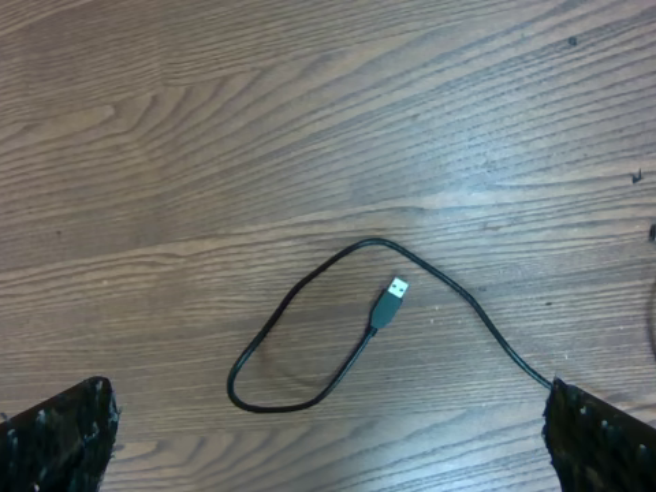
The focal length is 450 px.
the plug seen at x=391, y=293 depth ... 326 millimetres
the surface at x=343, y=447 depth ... 347 millimetres
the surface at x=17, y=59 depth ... 386 millimetres
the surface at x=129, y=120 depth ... 369 millimetres
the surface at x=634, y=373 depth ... 309 millimetres
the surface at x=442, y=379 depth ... 332 millimetres
